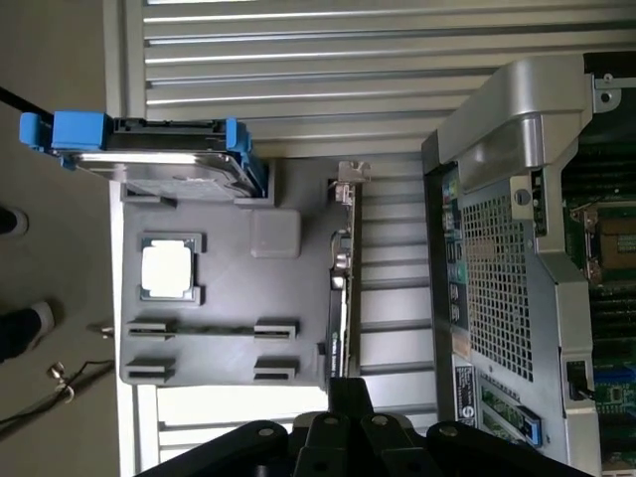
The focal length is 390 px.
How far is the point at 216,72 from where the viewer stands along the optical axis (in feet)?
1.218

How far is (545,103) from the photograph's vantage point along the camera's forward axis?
19.8cm

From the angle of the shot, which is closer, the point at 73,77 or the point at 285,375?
the point at 285,375

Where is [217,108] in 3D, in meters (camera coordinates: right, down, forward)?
(-0.095, -0.128, 0.370)

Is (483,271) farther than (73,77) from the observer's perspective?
No

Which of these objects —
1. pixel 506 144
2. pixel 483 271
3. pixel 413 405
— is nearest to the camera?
pixel 506 144

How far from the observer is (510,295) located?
0.242m

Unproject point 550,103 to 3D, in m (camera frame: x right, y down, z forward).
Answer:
(0.119, -0.071, 0.198)

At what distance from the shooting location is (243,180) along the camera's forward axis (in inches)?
10.75

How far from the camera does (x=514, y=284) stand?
235 millimetres

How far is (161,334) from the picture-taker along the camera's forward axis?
32.8 centimetres

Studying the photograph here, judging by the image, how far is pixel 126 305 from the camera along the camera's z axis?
0.353 m

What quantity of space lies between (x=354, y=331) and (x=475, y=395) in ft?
0.395

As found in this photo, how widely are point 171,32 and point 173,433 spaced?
380mm

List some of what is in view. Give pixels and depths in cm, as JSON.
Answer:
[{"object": "blue-framed hard drive", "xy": [159, 159], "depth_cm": 21.4}, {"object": "processor chip", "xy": [167, 271], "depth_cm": 34.4}, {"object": "grey parts tray", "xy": [215, 343], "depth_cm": 35.5}, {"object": "grey holder tray", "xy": [224, 297], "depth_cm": 35.7}]

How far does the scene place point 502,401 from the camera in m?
0.267

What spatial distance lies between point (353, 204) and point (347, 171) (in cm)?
4.4

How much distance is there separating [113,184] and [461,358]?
1.141 ft
